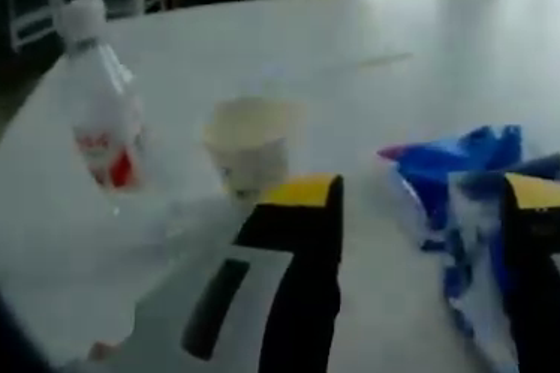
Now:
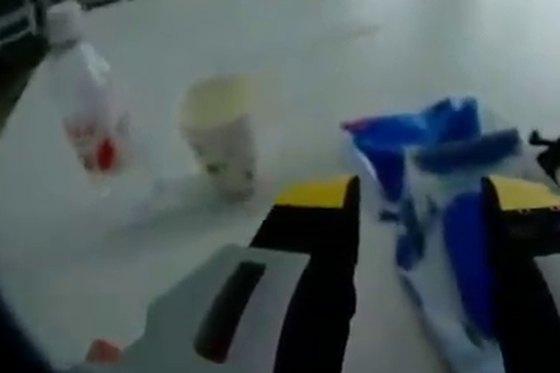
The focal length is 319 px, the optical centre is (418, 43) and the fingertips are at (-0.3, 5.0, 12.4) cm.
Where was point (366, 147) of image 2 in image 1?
[411, 176]
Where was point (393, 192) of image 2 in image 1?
[437, 221]
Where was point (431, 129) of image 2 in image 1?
[474, 157]
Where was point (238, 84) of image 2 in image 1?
[269, 107]
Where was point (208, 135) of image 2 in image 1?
[236, 158]
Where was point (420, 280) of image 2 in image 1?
[468, 310]
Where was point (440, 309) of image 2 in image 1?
[489, 336]
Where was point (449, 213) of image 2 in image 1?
[494, 239]
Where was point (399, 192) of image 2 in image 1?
[443, 221]
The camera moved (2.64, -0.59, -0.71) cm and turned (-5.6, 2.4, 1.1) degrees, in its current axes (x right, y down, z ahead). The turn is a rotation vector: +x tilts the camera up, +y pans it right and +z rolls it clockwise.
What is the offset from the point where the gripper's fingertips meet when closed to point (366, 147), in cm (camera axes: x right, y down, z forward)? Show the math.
In image 1: (411, 176)
Lens distortion: small
With the camera's turn undone = (411, 176) rotated by (5.6, -2.4, -1.1) degrees = (400, 141)
Disparity in x = 400 − 366 = 34 px
Pixels from centre = 400 − 418 = -18 px
Depth = (focal length × move right − pixels from centre × move ahead) / disparity = (319 × 2.64 − (-18) × (-0.71)) / 34 = (842.16 − 12.78) / 34 = 829.38 / 34 = 24.4 cm
Right of the camera ≈ -4.2 cm
Down from the camera ≈ 8.3 cm
Offset = (right, down, depth) − fingertips = (-4.2, 8.3, 24.4) − (-0.3, 5.0, 12.4) = (-3.9, 3.3, 12.0) cm
Would the fingertips close on that exact spot? no
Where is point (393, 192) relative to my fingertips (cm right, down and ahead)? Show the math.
In image 1: (437, 221)
Lens distortion: too large to triangulate
Estimated depth ≈ 22.4 cm
Right of the camera ≈ -2.0 cm
Down from the camera ≈ 11.3 cm
Offset = (right, down, depth) − fingertips = (-2.0, 11.3, 22.4) − (-0.3, 5.0, 12.4) = (-1.7, 6.3, 10.0) cm
Would the fingertips close on that exact spot? no
